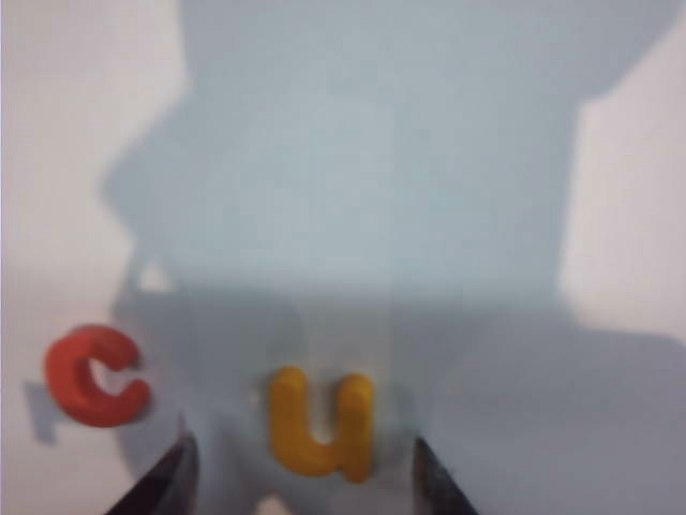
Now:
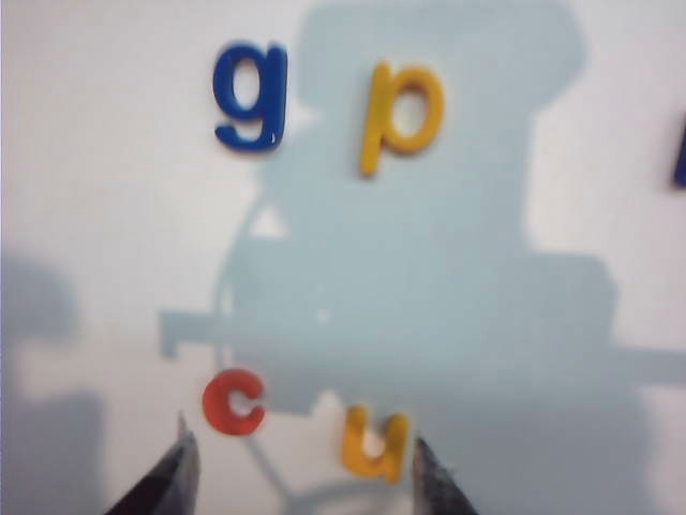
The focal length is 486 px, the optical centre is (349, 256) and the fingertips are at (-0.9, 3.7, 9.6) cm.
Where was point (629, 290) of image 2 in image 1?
out of view
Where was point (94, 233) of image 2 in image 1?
out of view
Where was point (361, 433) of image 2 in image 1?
[300, 409]
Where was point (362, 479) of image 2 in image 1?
[310, 476]
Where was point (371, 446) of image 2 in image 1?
[317, 428]
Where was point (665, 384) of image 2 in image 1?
out of view
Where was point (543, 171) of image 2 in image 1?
out of view
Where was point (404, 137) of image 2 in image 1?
out of view
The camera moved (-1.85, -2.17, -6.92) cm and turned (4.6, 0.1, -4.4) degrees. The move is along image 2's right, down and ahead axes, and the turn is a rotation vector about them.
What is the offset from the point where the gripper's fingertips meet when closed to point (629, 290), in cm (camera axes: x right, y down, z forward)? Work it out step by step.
Match in image 1: out of view, so can't triangulate
Estimated depth ≈ 15.0 cm
Right of the camera = (x − centre x) × depth ÷ focal length = (629 − 349) × 15.0 ÷ 486 = 8.6 cm
Down from the camera = (y − centre y) × depth ÷ focal length = (290 − 256) × 15.0 ÷ 486 = 1.0 cm
From the fingertips = (right, down, depth) − fingertips = (8.6, 1.0, 15.0) − (-0.9, 3.7, 9.6) = (9.5, -2.7, 5.4) cm
Would the fingertips close on that exact spot? no
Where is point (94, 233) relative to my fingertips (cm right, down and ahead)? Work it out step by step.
Match in image 1: out of view, so can't triangulate
Estimated depth ≈ 17.7 cm
Right of the camera = (x − centre x) × depth ÷ focal length = (94 − 349) × 17.7 ÷ 486 = -9.3 cm
Down from the camera = (y − centre y) × depth ÷ focal length = (233 − 256) × 17.7 ÷ 486 = -0.8 cm
From the fingertips = (right, down, depth) − fingertips = (-9.3, -0.8, 17.7) − (-0.9, 3.7, 9.6) = (-8.4, -4.5, 8.1) cm
Would the fingertips close on that exact spot? no
